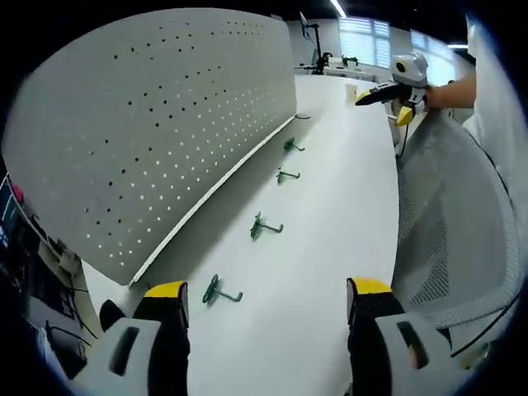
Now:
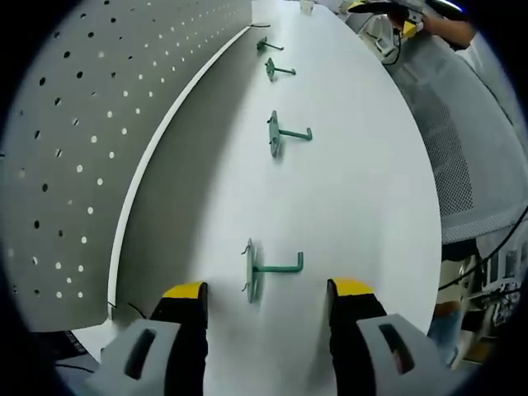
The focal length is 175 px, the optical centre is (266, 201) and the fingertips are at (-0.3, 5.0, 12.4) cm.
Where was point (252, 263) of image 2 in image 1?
[213, 286]
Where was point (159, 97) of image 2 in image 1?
[204, 179]
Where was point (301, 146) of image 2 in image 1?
[272, 235]
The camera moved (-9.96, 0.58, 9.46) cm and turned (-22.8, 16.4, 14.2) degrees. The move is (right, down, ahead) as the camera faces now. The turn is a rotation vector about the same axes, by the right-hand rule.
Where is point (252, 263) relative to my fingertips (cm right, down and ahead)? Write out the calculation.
In image 1: (213, 286)
Lens distortion: large, but it mostly cancels out here
With the camera's turn undone = (213, 286) rotated by (22.8, -16.4, -14.2) degrees = (177, 232)
Shift in x = 177 - 252 = -75 px
Pixels from centre = 177 - 266 = -89 px
Depth = (focal length · move right - pixels from centre · move ahead) / shift = (175 · (-9.96) - (-89) · 9.46) / (-75) = (-1743 - (-841.94)) / (-75) = -901.06 / (-75) = 12.0 cm
Right of the camera ≈ -1.0 cm
Down from the camera ≈ 4.5 cm
Offset = (right, down, depth) - fingertips = (-1.0, 4.5, 12.0) - (-0.3, 5.0, 12.4) = (-0.7, -0.5, -0.4) cm
Between the fingers? yes
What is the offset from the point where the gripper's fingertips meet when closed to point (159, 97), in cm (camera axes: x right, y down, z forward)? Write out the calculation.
In image 1: (204, 179)
Lens distortion: too large to triangulate
Depth ≈ 14.4 cm
Right of the camera ≈ -12.1 cm
Down from the camera ≈ -11.7 cm
Offset = (right, down, depth) - fingertips = (-12.1, -11.7, 14.4) - (-0.3, 5.0, 12.4) = (-11.8, -16.7, 2.0) cm
Between the fingers? no
